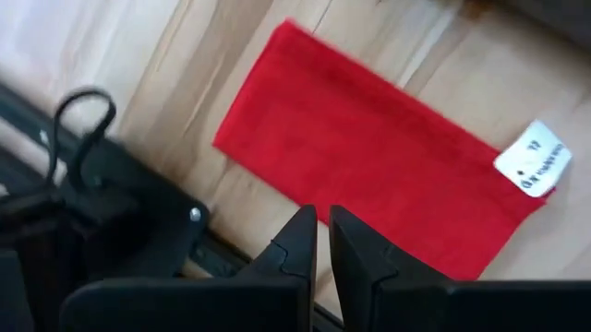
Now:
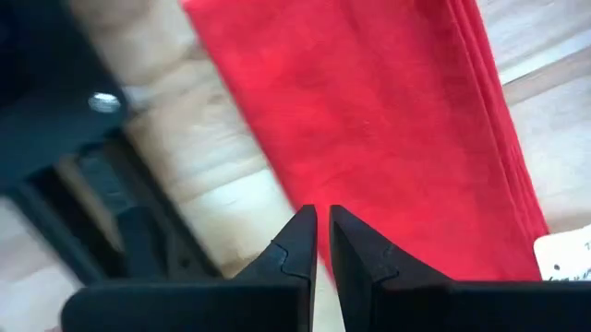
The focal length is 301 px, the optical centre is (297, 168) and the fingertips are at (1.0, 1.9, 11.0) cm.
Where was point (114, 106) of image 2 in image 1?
[200, 214]
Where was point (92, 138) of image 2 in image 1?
[195, 238]
